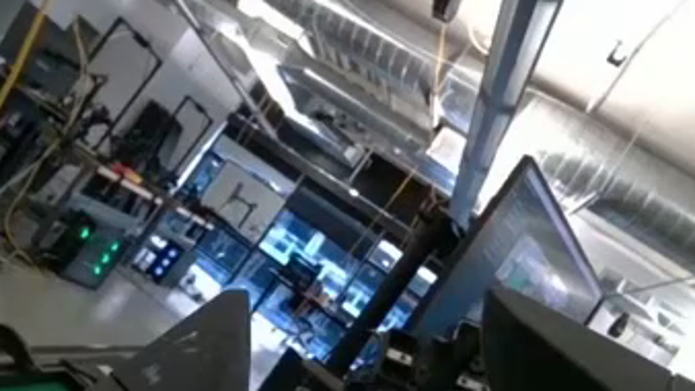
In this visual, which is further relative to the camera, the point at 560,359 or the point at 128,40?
the point at 128,40

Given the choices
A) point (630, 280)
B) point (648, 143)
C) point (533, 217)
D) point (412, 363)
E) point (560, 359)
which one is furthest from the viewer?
point (630, 280)

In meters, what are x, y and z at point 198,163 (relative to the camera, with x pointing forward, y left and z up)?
(5.018, 1.144, 0.241)

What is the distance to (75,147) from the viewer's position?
4.34 m

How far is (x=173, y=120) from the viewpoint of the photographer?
16.502 ft

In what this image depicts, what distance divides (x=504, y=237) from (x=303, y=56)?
3.94 metres

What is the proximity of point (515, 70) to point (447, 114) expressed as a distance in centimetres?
115.3

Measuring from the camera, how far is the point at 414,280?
4.282 feet

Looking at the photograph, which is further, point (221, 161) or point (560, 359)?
point (221, 161)

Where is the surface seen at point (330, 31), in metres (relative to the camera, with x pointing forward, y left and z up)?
(4.225, 0.120, 1.028)

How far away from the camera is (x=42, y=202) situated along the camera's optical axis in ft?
14.04

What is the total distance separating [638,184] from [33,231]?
3.72m

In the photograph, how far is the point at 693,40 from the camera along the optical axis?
10.003ft

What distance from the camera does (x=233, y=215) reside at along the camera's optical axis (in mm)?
4995

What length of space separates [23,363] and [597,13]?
313.2cm

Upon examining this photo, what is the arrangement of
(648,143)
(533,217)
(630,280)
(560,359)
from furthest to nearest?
(630,280), (648,143), (533,217), (560,359)

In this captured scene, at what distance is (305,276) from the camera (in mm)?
4881

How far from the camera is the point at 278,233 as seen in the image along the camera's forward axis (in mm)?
4966

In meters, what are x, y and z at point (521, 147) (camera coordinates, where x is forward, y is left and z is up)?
(4.076, -1.027, 0.286)

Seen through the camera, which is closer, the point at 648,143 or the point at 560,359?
the point at 560,359

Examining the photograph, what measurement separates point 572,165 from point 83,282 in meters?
3.36

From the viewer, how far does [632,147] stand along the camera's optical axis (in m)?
3.90

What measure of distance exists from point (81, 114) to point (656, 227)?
364.4 cm
